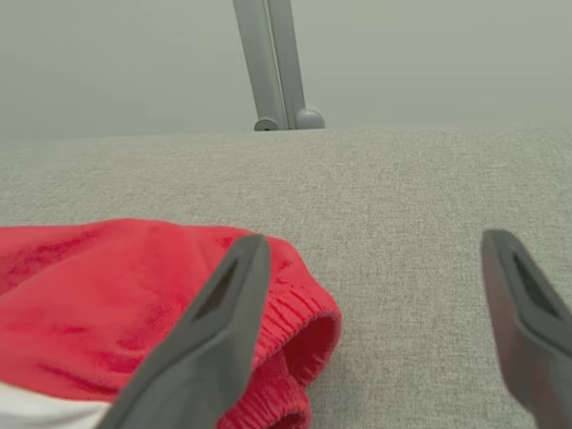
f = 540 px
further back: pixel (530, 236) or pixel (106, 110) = pixel (106, 110)
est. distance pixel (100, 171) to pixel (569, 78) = 588 mm
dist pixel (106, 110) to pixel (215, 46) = 203 mm
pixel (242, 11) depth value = 702 mm
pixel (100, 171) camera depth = 418 mm
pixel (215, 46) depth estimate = 732 mm
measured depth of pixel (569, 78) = 669 mm
